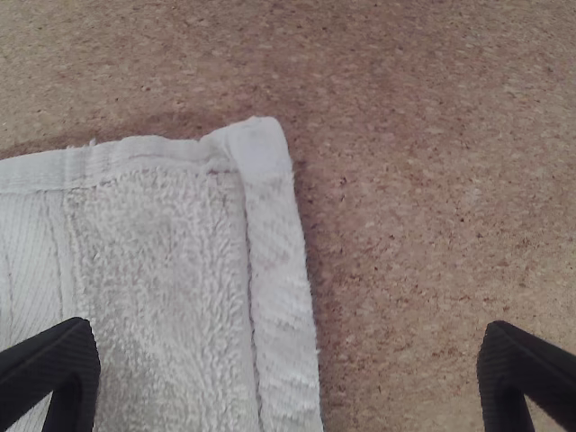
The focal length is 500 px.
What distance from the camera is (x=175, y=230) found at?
4.50 inches

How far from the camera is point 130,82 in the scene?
109mm

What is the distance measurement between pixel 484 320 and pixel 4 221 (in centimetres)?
13.1

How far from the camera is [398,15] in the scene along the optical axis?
107 mm

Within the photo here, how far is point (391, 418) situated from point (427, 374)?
0.051 feet

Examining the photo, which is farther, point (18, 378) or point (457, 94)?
point (457, 94)

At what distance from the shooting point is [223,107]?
0.363ft

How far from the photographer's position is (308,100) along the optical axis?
110 mm

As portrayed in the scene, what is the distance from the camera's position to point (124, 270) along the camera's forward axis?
0.380ft

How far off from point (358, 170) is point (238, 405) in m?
0.065

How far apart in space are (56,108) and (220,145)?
46 millimetres

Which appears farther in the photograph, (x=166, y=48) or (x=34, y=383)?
(x=166, y=48)

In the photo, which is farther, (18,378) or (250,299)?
(250,299)

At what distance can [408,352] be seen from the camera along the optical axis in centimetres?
11.9

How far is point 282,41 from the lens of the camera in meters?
0.108

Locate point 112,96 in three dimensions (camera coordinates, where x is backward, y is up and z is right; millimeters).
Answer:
(-110, 32, -44)

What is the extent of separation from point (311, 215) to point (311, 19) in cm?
4.7

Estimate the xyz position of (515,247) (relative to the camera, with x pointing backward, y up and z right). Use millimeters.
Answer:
(-115, -5, 56)

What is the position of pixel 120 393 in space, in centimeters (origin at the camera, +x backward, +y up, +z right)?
(-12.1, -4.6, -4.8)

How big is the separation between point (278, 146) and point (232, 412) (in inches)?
2.64

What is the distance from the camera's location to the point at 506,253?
4.54 inches
